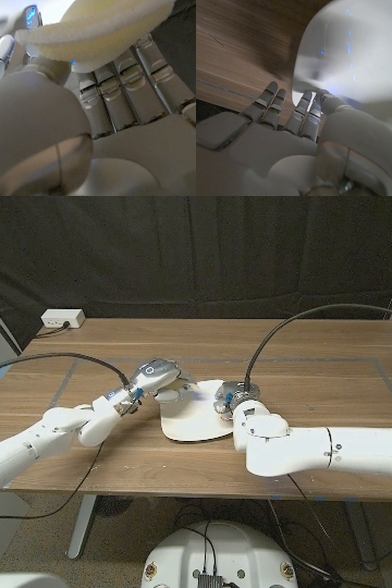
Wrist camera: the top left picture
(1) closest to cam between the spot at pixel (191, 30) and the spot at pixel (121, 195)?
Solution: the spot at pixel (121, 195)
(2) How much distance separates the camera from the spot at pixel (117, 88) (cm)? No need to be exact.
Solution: 11 cm
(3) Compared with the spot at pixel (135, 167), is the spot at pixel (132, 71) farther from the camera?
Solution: yes
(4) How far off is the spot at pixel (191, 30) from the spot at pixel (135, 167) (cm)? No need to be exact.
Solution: 54 cm
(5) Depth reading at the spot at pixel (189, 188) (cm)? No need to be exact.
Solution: 5 cm
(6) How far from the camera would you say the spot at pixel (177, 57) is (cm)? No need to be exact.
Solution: 55 cm
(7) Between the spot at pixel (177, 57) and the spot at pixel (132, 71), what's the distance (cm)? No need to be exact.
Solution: 53 cm
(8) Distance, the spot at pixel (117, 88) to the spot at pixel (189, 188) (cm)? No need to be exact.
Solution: 7 cm
